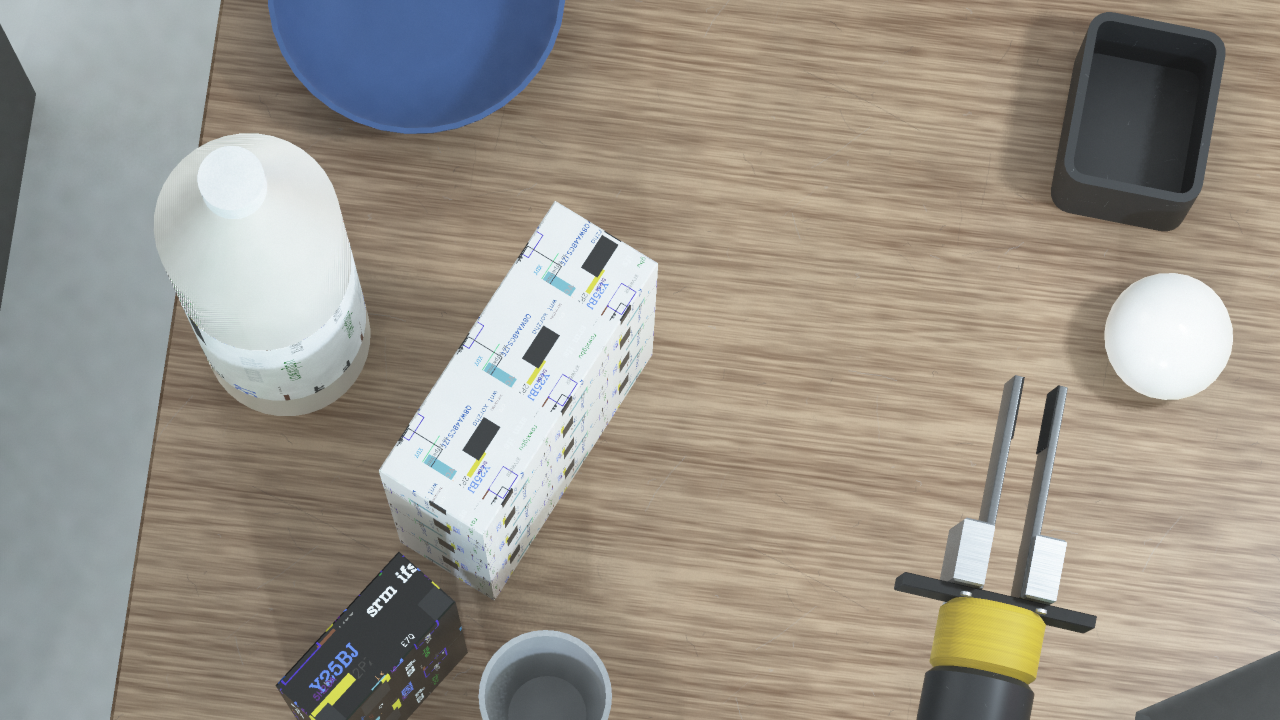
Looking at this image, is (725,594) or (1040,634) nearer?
(1040,634)

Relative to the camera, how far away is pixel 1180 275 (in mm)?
1918

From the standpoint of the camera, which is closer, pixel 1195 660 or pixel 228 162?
pixel 228 162

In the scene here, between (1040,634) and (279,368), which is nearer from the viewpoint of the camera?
(1040,634)

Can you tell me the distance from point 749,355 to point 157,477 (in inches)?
12.60

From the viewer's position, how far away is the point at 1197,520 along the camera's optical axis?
1.939 m

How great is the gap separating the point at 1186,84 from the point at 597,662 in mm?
462

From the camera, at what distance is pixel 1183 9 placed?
6.566 feet

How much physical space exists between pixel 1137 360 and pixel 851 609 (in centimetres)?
19.8

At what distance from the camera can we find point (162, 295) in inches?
108.26

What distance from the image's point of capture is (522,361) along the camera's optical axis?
1751mm

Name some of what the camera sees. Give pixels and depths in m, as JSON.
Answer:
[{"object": "ball", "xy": [1168, 336], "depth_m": 1.893}, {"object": "box", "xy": [523, 400], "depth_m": 1.747}]

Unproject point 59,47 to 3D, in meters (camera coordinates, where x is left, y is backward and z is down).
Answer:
(0.441, -2.792, -0.238)

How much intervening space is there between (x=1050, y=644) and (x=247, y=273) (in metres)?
0.494

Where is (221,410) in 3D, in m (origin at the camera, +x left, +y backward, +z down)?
(0.222, -1.946, 0.027)

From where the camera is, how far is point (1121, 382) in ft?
6.413

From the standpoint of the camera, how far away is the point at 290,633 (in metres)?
1.920

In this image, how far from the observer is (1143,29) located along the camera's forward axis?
1.940 meters
